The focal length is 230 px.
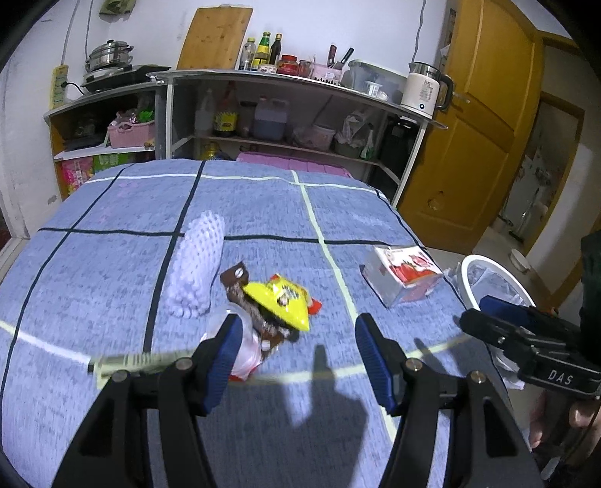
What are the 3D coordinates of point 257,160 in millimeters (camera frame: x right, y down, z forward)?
(-192, -375, 995)

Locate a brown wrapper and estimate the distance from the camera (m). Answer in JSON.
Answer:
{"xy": [237, 285], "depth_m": 0.173}

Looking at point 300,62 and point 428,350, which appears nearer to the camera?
point 428,350

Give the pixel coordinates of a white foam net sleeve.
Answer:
(197,262)

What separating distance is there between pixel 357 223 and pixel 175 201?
0.253 metres

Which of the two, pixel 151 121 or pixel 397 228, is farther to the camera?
pixel 151 121

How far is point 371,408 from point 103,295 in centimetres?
23.5

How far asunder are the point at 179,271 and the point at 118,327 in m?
0.073

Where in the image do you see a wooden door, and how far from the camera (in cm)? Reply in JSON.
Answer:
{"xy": [476, 140], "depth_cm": 91.2}

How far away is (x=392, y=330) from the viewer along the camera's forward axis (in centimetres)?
18.8

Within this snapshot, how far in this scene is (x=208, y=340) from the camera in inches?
3.50

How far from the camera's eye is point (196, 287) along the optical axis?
14.8 cm

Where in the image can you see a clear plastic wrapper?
(249, 351)

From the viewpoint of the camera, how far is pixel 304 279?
8.60 inches

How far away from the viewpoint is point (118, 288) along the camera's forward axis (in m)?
0.158

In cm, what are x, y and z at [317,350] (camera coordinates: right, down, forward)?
(1.3, 8.0, 16.2)

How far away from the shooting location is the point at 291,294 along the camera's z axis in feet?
0.541

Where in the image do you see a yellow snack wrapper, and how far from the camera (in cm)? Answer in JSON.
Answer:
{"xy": [280, 302], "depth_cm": 15.8}

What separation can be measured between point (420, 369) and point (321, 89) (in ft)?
2.984

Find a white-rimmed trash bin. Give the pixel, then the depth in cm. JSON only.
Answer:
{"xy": [495, 281], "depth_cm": 34.5}

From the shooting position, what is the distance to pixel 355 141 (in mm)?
1087

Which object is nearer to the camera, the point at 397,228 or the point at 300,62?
the point at 397,228

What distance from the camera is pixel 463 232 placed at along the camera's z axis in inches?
50.86
